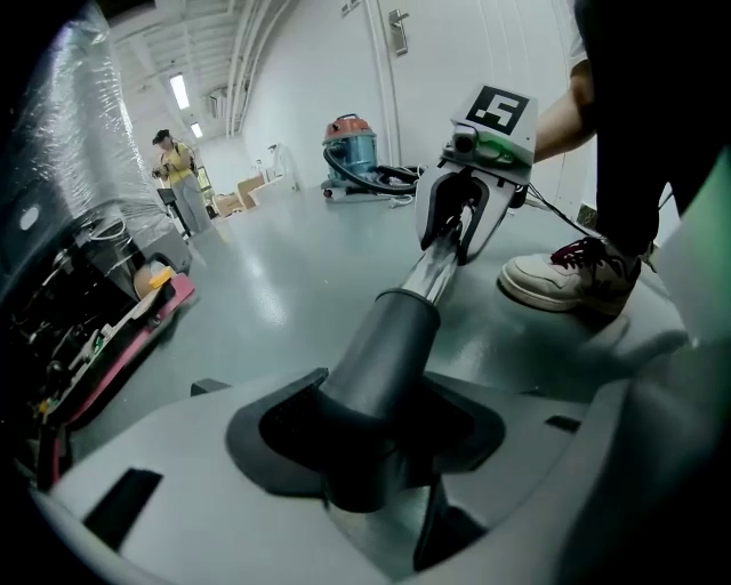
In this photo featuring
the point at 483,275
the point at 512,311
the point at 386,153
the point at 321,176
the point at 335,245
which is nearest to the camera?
the point at 512,311

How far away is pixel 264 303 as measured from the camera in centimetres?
28.9

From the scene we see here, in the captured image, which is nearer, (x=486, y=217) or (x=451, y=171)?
(x=486, y=217)

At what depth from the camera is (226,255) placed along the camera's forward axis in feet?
1.743

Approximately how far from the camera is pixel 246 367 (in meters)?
0.191

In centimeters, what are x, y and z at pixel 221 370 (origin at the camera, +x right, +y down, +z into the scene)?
(-20.5, 11.8, 18.7)

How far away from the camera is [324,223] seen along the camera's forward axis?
1.950 feet

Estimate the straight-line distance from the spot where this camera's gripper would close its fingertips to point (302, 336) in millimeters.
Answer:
150

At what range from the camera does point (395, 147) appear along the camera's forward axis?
971mm

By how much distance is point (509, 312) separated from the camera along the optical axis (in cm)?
20.5

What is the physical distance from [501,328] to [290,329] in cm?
29.3

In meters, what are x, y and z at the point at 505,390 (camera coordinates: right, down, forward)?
(0.144, 0.107, 0.134)

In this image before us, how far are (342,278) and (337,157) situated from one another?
0.846m

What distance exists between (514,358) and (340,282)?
0.921 feet

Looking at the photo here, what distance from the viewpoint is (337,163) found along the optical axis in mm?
671

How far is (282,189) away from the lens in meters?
2.260

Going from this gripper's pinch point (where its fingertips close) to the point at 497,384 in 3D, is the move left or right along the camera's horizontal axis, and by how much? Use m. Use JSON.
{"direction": "right", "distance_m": 0.130}

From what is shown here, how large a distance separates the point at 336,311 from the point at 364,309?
0.043 meters

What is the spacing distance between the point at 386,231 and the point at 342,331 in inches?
13.11

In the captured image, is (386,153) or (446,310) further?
(386,153)

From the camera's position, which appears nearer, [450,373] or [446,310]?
[450,373]

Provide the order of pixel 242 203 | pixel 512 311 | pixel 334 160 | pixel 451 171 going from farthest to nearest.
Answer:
pixel 242 203 → pixel 334 160 → pixel 512 311 → pixel 451 171

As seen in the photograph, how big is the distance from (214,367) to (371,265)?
320 mm

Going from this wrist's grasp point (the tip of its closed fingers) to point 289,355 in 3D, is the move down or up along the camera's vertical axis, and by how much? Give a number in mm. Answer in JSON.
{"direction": "down", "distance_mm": 34}

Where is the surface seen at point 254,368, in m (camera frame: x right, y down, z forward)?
(-0.146, 0.106, 0.189)

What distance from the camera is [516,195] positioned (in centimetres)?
13.5

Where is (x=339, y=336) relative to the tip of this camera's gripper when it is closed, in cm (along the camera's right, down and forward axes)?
(-4.2, 1.1, 10.9)
